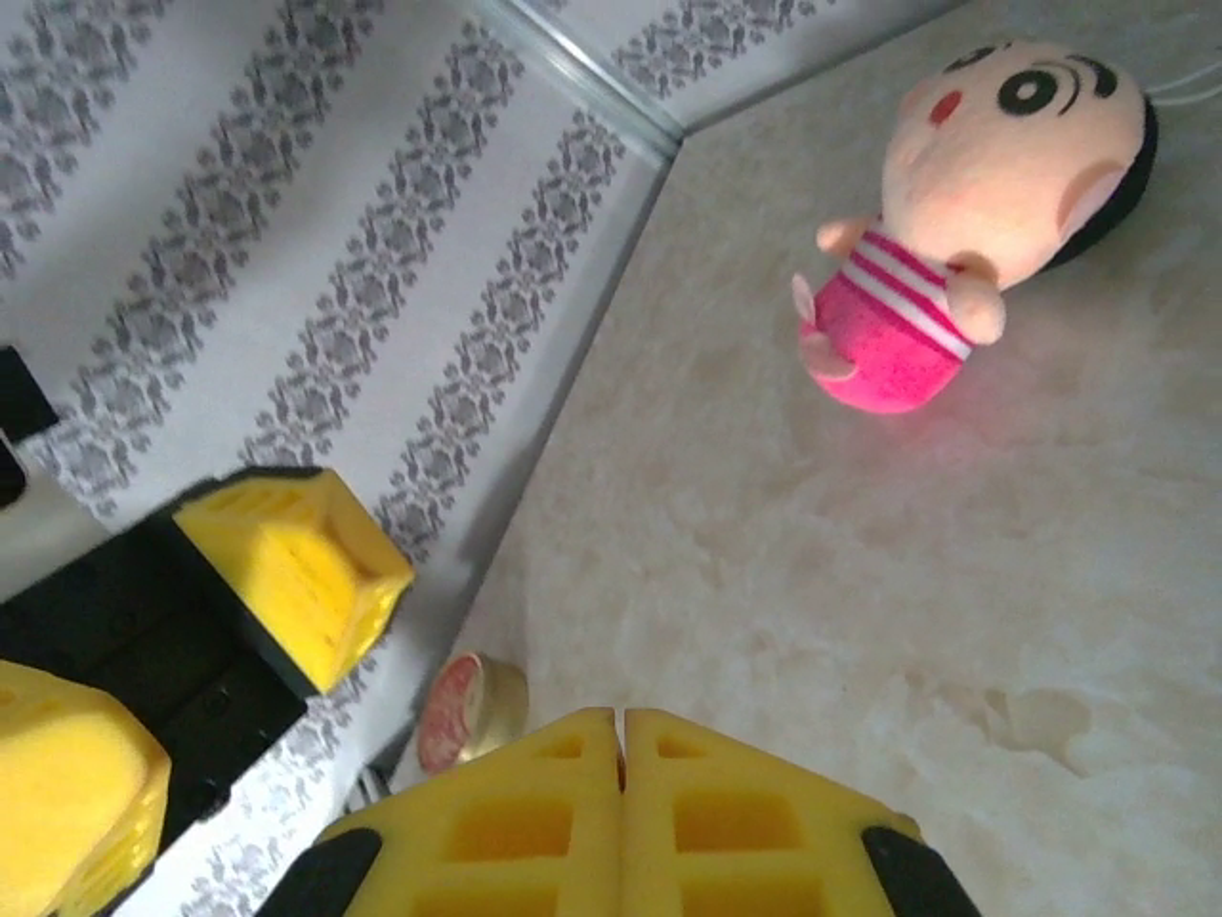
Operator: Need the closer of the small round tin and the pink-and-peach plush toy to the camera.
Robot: The pink-and-peach plush toy.
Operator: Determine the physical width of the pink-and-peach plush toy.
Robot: 0.087 metres.
